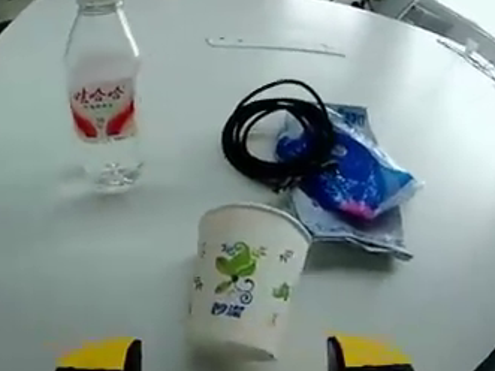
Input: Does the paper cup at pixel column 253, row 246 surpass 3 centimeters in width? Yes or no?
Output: yes
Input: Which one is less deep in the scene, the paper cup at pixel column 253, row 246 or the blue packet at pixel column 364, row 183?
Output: The nearer one is the paper cup.
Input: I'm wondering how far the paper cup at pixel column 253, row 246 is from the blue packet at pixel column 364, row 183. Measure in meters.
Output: About 0.154 meters apart.
